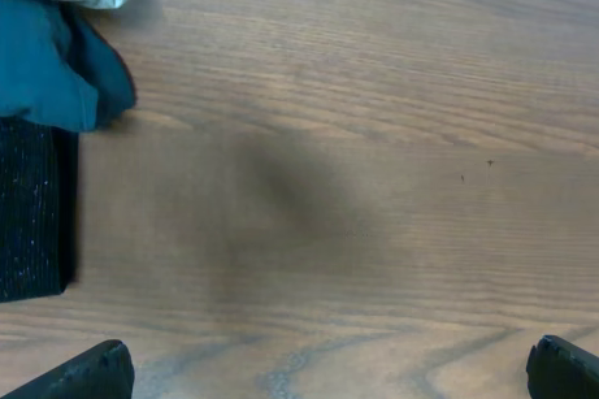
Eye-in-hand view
Is the navy garment seen at x=12, y=59 on the gripper's right or left side? Tell me briefly.
Left, no doubt.
Estimate depth: the navy garment seen at x=12, y=59. Give it in cm. Answer in a sentence.
I'd estimate 25.4 centimetres.
in gripper frame, up/down to the navy garment seen at x=12, y=59? Give it in cm. Tell me briefly.
Roughly 4.4 centimetres up.
